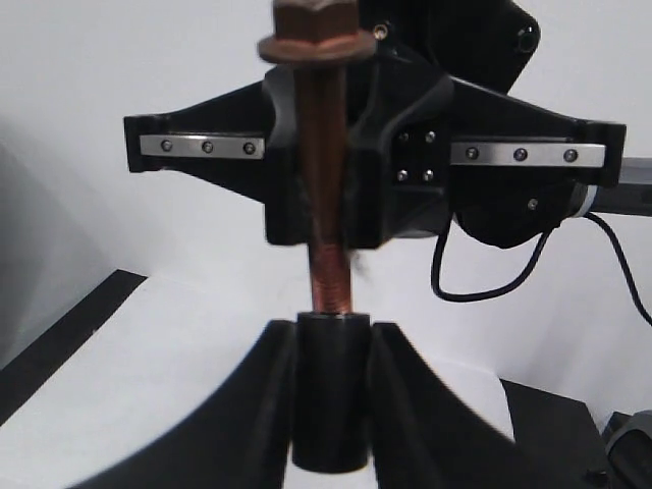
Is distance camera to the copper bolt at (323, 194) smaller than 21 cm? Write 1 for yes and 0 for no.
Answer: 1
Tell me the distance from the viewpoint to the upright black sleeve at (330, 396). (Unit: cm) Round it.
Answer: 10 cm
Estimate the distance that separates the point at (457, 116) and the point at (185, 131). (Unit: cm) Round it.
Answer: 9 cm
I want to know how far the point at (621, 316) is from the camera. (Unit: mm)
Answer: 704 mm
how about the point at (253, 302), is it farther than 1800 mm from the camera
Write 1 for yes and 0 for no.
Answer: 0
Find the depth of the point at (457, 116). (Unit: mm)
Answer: 155 mm
